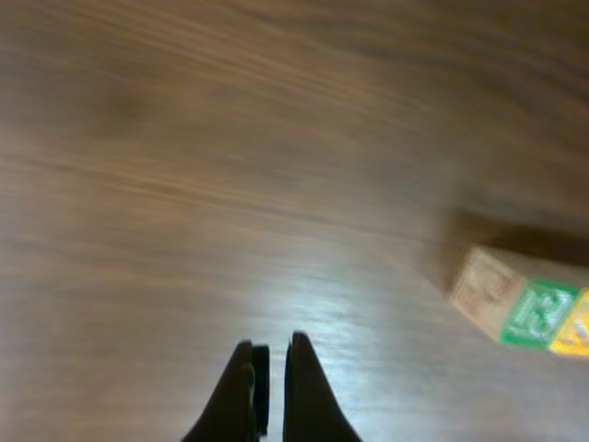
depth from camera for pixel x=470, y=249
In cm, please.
about 18.8 centimetres
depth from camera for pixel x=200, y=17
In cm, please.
about 12.4 centimetres
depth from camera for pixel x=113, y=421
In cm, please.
about 16.7 centimetres
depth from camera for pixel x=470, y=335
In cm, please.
about 20.8 centimetres
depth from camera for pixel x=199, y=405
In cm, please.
about 17.7 centimetres
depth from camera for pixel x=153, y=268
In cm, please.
about 14.8 centimetres
